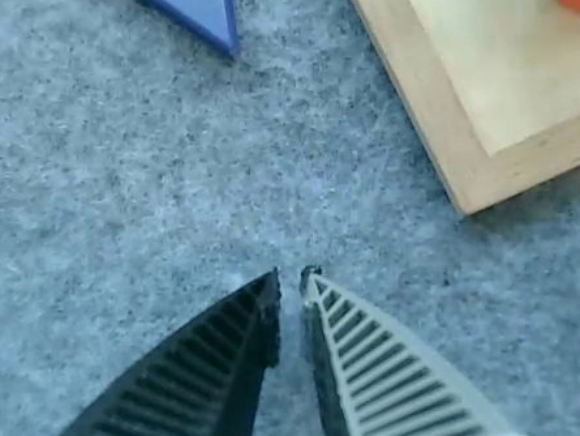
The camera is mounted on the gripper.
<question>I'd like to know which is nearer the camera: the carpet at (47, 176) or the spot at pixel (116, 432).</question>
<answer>The spot at pixel (116, 432) is closer to the camera.</answer>
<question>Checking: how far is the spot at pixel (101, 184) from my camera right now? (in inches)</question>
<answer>Maybe 5.5 inches.</answer>
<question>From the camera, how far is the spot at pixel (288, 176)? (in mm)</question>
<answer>The spot at pixel (288, 176) sits about 134 millimetres away.</answer>
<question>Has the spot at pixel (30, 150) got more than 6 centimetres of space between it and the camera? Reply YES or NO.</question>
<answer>YES.</answer>
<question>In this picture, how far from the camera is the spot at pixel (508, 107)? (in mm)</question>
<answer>Around 126 millimetres.</answer>
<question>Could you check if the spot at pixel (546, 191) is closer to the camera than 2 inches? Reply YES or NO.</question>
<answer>NO.</answer>
